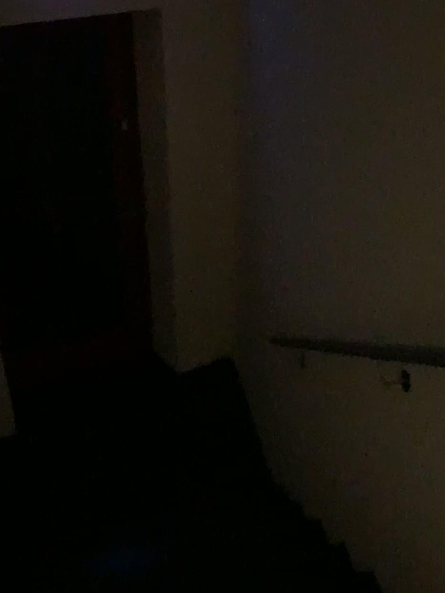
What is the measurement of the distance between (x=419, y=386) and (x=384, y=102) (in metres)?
0.73

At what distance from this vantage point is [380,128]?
6.64 ft

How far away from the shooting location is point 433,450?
1.86 meters

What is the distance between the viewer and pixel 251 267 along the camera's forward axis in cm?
396

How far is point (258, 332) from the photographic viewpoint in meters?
3.93

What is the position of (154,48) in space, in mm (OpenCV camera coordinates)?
(-331, -1205, 3820)

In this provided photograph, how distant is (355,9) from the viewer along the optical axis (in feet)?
6.92

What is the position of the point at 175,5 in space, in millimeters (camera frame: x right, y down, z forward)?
(-217, -1359, 3680)

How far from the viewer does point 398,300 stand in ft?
6.61

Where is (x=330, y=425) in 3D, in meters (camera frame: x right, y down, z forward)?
(0.39, 0.47, 2.73)

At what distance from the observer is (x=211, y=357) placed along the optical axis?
15.8ft

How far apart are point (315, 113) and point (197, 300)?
2137 mm

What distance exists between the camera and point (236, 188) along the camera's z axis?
13.1ft

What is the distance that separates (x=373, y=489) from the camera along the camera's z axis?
7.65 feet
